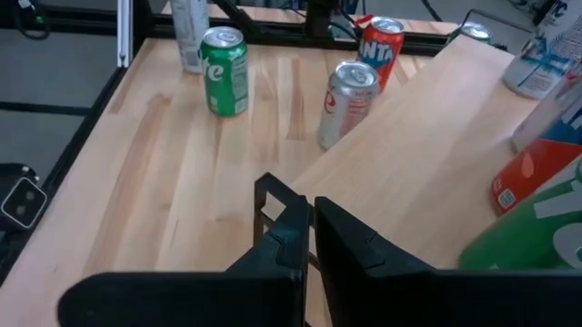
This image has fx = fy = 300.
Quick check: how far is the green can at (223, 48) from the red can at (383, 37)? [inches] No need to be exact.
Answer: roughly 10 in
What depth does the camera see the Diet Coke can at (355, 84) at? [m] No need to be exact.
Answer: roughly 0.35 m
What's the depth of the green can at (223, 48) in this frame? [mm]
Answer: roughly 384 mm
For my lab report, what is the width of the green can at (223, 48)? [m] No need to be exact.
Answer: roughly 0.06 m
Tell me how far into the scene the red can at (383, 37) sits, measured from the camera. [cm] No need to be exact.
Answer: roughly 46 cm
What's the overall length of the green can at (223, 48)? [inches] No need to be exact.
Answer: roughly 5 in
